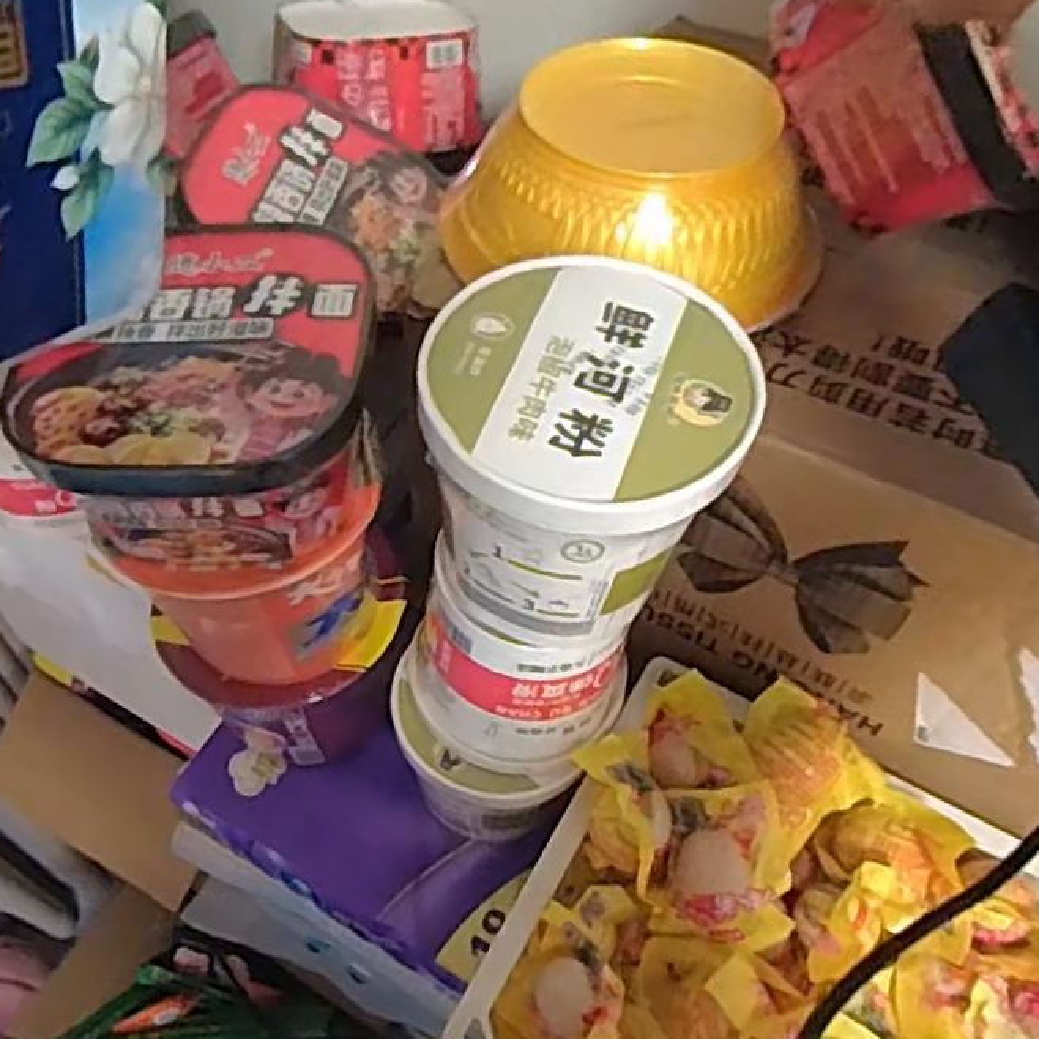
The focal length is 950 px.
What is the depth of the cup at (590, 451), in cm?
36.9
